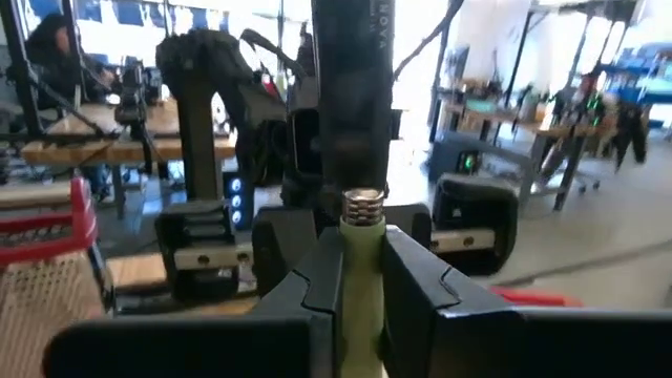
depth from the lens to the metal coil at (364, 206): 0.1 m
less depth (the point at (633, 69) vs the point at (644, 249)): the point at (644, 249)
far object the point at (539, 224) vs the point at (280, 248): the point at (539, 224)
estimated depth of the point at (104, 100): 2.0 m
